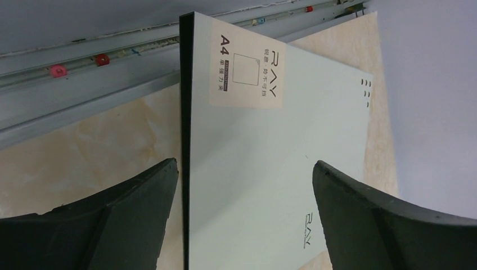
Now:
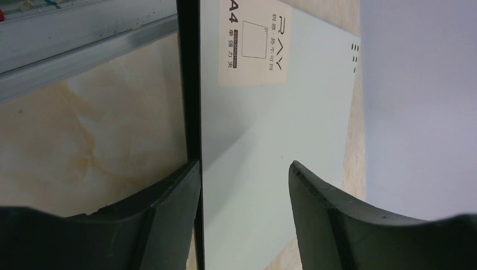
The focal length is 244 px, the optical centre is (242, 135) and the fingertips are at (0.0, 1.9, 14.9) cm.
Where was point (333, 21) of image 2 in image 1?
[351, 62]
